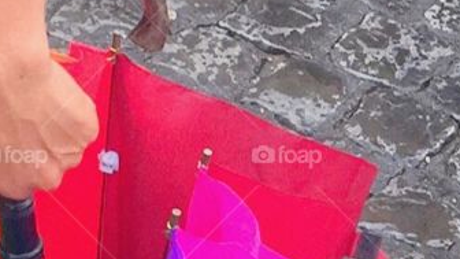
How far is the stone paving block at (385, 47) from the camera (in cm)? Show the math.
Edges: (344, 35), (437, 73)
Real size ≈ 24.3 cm
Size in pixels = sqrt((437 - 344)^2 + (73 - 35)^2) = 100 px
Focal length ≈ 1850 px
Depth = focal length * real size / size in pixels = 1850 * 24.3 / 100 = 449.6 cm
